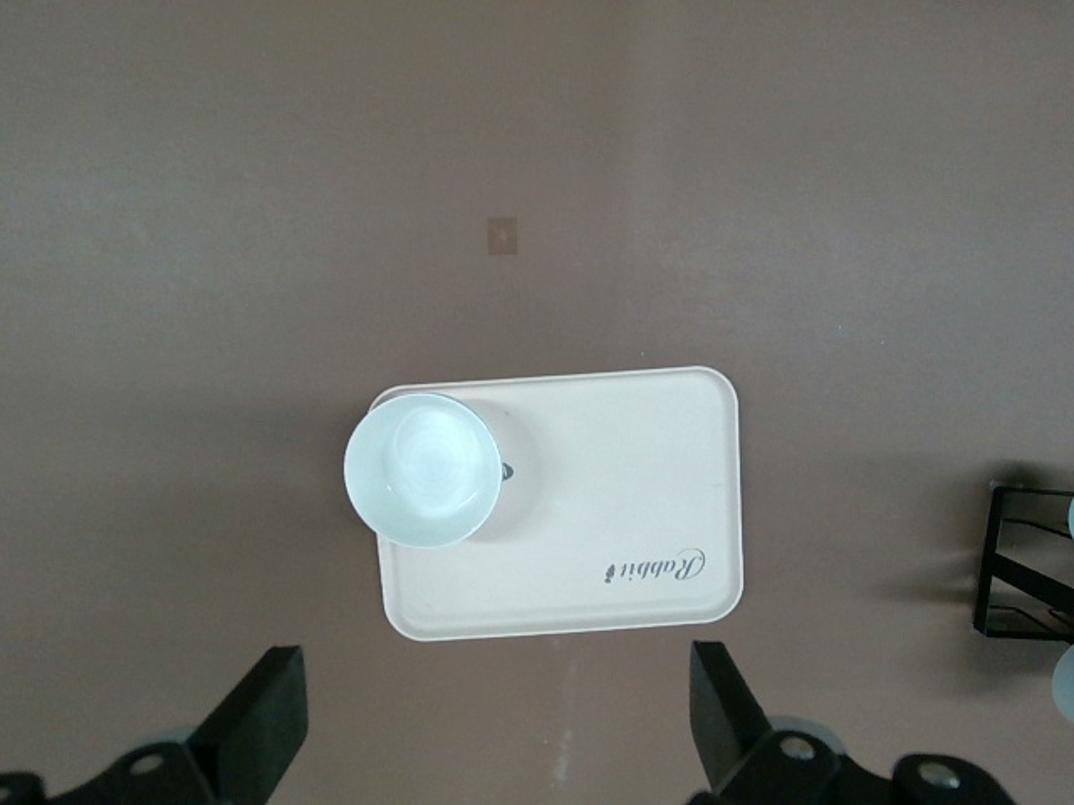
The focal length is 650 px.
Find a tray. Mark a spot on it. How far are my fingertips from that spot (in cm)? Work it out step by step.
Where the fingertips would meet: at (501, 655), depth ≈ 16.4 cm
Tray: at (613, 529), depth ≈ 55.1 cm
Ahead = object depth − fingertip depth = 55.1 − 16.4 = 38.7 cm
Right of the fingertips ≈ 7.0 cm
Down from the fingertips ≈ 3.9 cm
Straight-line distance = √(ahead² + right² + down²) = √(38.7² + 7.0² + 3.9²) = 39.5 cm
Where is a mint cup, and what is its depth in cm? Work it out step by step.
Position in the image: (423, 465)
Edge pixels: (367, 414), (479, 527)
Size in pixels = √((479 − 367)² + (527 − 414)²) = 159 px
Physical size ≈ 12.1 cm
Distance from the camera = focal length × physical size / size in pixels = 650 × 12.1 / 159 = 49.5 cm
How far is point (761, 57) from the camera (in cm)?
51.1
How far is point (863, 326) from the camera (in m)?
0.534
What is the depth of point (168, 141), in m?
0.519
